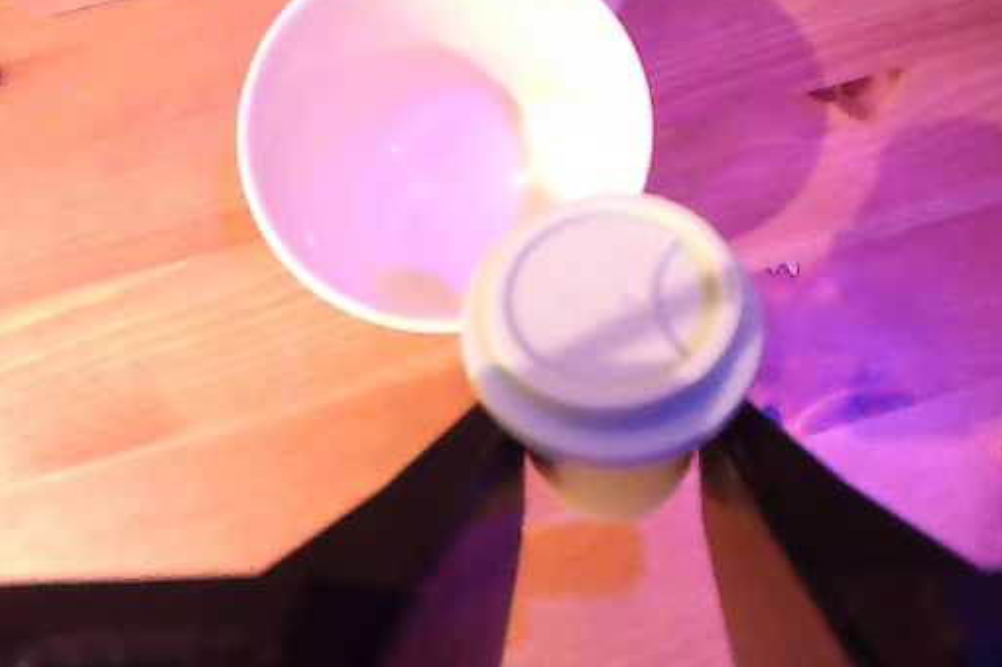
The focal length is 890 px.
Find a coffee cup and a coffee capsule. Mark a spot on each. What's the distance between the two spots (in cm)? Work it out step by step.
Coffee cup: at (408, 152), depth ~ 24.4 cm
Coffee capsule: at (609, 325), depth ~ 9.3 cm
Difference in the image plane ~ 5.6 cm
Depth difference = 24.4 - 9.3 = 15.1 cm
Straight-line distance = sqrt(difference in the image plane**2 + depth difference**2) = sqrt(5.6**2 + 15.1**2) = 16.1 cm
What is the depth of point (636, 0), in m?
0.264
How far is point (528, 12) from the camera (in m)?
0.199
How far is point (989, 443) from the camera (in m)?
0.240
